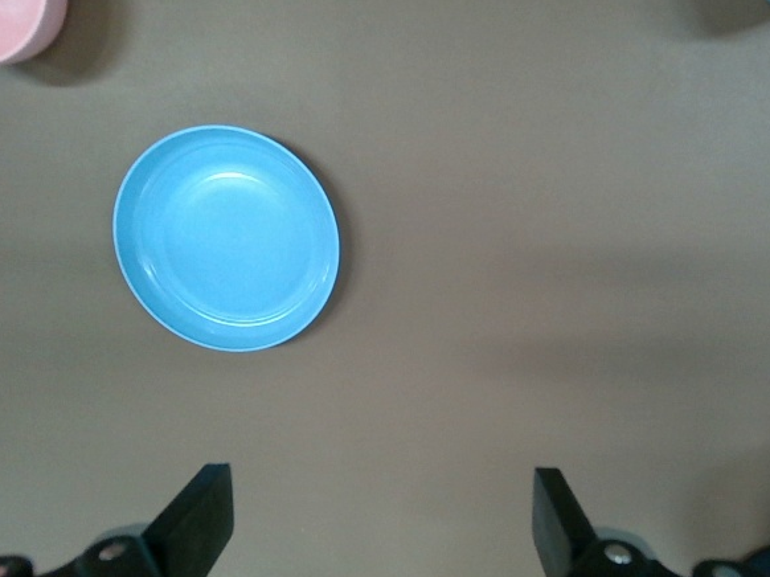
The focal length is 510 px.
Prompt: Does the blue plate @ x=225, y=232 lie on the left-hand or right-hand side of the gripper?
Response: Left

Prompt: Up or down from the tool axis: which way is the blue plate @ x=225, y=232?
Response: Up

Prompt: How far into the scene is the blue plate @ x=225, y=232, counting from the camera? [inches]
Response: 18.0 inches

